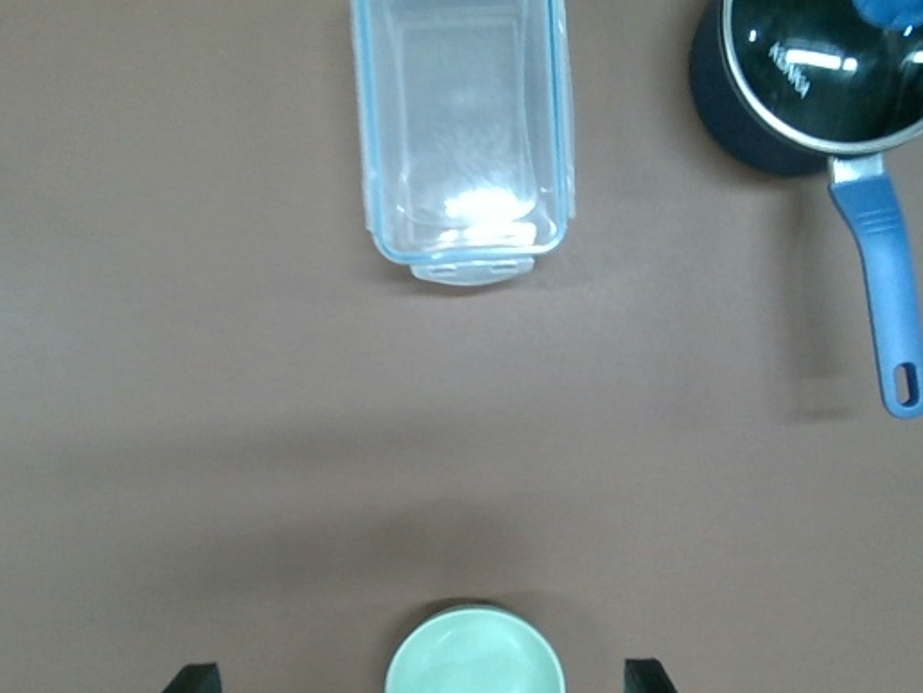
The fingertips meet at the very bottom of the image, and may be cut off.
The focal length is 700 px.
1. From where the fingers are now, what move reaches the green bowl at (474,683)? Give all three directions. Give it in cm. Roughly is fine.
In the end effector's own frame, reaching the green bowl takes a move of 2 cm right, 20 cm down and 38 cm forward.
